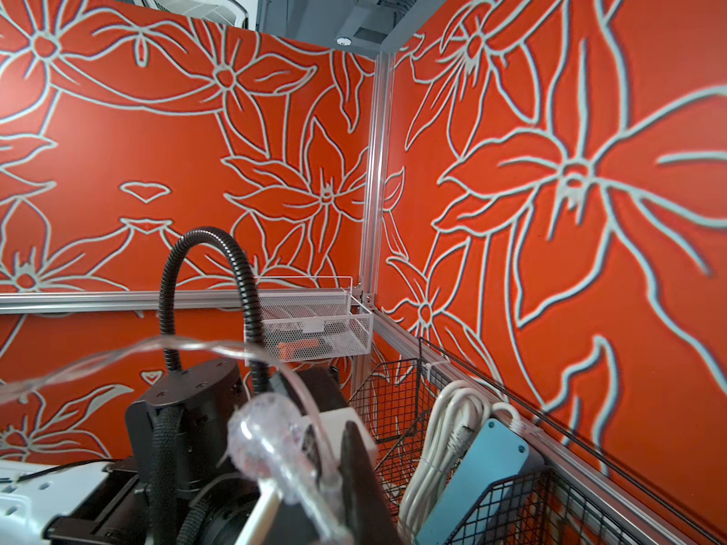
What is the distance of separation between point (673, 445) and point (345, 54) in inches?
29.40

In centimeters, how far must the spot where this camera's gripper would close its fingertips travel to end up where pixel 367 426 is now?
77.5

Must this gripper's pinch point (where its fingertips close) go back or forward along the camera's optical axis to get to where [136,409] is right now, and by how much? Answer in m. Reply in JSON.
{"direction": "forward", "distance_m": 0.042}

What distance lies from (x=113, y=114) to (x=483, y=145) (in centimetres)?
63.9

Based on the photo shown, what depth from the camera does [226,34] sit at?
561mm

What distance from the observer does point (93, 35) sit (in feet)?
1.576

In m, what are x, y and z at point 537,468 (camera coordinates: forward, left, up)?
(0.310, -0.162, -0.172)

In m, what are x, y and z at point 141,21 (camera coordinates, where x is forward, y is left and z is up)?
(0.504, 0.402, 0.425)

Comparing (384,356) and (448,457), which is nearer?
(448,457)

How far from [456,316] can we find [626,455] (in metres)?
0.232

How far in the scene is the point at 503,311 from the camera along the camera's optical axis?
41.0 cm

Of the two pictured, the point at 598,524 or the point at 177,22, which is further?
the point at 177,22

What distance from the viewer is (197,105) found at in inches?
22.18

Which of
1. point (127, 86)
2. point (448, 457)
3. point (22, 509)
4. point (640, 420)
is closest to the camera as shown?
point (22, 509)

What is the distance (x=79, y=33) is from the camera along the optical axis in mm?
472

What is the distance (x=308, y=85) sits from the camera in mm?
639

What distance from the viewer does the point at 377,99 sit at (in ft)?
2.263

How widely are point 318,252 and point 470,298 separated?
37.5 centimetres

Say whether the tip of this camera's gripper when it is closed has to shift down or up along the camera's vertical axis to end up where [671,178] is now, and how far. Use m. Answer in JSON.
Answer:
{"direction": "up", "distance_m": 0.117}

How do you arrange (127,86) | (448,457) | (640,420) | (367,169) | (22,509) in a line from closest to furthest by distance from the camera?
(22,509) → (640,420) → (448,457) → (127,86) → (367,169)

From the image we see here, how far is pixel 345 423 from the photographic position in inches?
3.50

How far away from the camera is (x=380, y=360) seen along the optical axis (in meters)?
0.740

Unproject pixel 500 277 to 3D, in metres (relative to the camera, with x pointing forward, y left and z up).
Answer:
(0.413, -0.174, -0.006)

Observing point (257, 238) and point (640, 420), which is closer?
point (640, 420)

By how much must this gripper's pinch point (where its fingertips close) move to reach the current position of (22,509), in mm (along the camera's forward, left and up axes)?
(95, 227, -105)

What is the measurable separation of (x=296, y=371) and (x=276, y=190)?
0.609 m

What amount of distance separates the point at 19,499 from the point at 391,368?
0.578 meters
